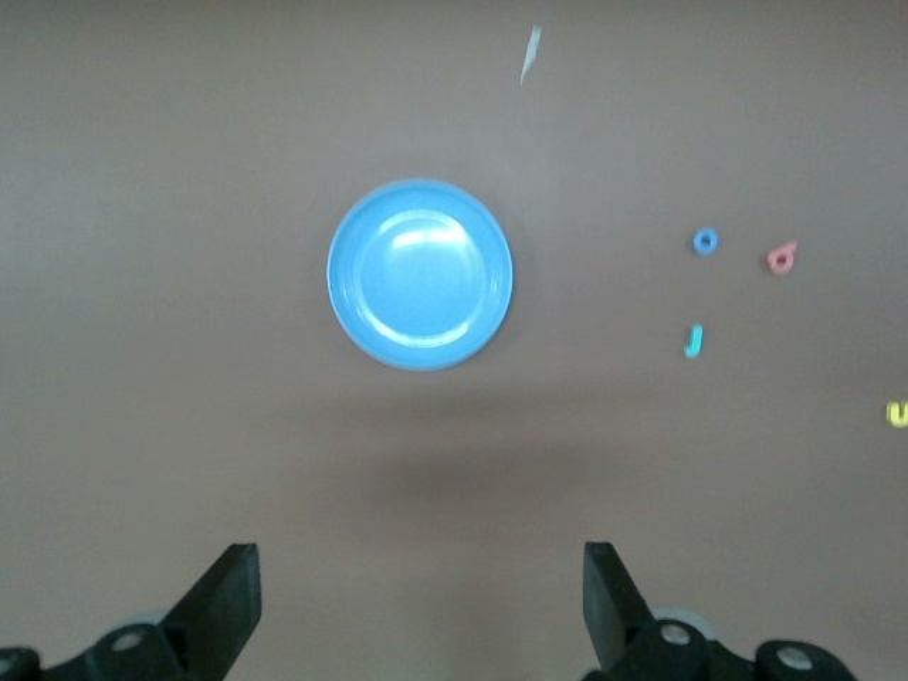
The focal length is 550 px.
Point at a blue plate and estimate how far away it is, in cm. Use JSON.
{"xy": [422, 274], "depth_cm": 59.9}
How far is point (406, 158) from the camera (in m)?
0.589
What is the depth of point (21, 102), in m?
0.594
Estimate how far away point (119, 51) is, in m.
0.583
